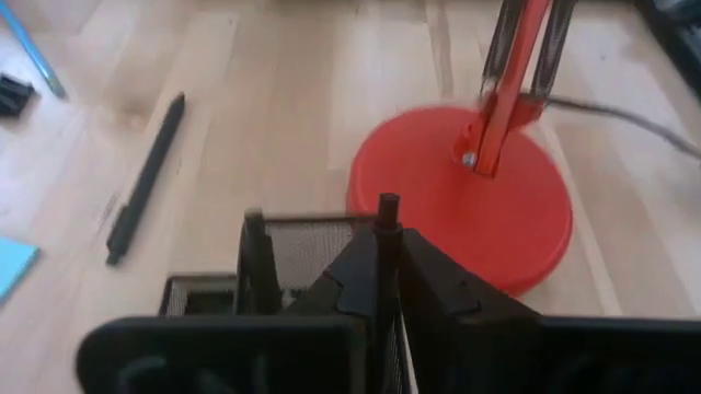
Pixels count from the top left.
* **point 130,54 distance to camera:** 0.315 meters
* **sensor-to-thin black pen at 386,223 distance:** 0.099 meters
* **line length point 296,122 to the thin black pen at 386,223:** 0.203 meters
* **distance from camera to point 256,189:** 0.250 meters
